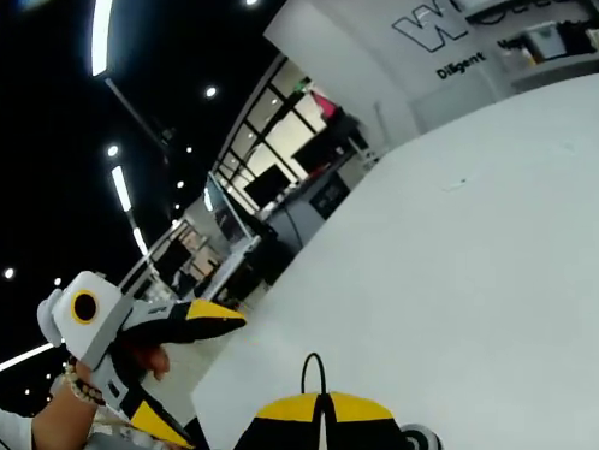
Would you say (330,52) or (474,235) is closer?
(474,235)

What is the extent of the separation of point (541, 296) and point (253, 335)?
0.508 meters

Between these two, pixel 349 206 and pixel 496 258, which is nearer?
pixel 496 258

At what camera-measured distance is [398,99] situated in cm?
187.5

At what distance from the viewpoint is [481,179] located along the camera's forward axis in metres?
0.353

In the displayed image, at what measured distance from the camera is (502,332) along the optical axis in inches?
5.68

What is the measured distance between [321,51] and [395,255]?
2.392 metres

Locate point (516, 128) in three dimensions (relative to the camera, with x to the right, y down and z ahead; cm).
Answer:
(48.7, -25.7, 40.1)

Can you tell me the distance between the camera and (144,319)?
17.6 centimetres

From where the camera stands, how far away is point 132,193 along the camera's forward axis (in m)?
3.281

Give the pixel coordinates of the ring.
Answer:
(312,376)

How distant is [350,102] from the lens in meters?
2.201

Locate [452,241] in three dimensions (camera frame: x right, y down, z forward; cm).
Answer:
(20.1, 1.5, 29.2)

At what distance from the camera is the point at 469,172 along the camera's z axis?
40.5cm

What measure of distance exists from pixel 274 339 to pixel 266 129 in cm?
386.2

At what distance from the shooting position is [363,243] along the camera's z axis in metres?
0.488

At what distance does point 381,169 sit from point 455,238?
0.662 metres

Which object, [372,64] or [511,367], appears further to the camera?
[372,64]
